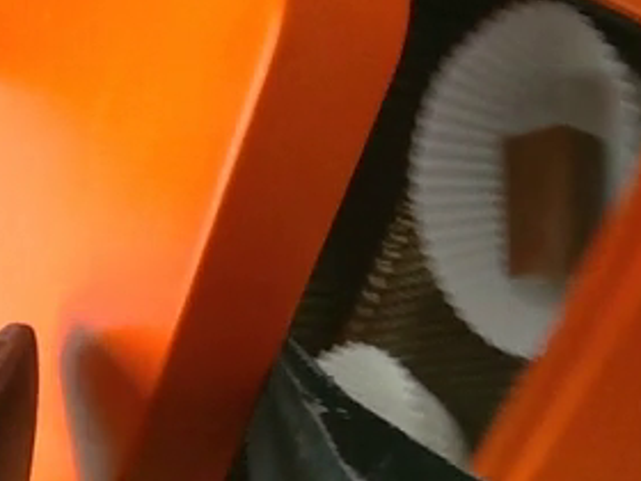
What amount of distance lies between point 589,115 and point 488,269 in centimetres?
4.6

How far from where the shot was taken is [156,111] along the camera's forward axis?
124mm

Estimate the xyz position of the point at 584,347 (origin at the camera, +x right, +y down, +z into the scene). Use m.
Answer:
(0.046, 0.019, 0.172)

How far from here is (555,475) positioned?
0.618ft

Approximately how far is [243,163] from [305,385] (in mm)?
29

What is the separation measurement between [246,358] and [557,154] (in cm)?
12.4

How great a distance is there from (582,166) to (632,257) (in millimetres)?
57

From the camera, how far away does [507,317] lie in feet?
0.747

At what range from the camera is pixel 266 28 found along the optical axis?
102 mm

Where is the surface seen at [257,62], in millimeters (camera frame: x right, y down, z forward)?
(-7, -20, 103)

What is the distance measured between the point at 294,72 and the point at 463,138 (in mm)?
141

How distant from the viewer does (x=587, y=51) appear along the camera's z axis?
20.5cm

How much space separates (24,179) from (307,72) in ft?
0.277

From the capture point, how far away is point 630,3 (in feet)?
0.545

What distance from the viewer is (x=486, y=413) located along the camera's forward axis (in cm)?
24.6

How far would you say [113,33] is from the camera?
5.46 inches

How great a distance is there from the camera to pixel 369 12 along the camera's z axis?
0.106 meters

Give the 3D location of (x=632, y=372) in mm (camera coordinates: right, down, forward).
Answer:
(58, 25, 181)
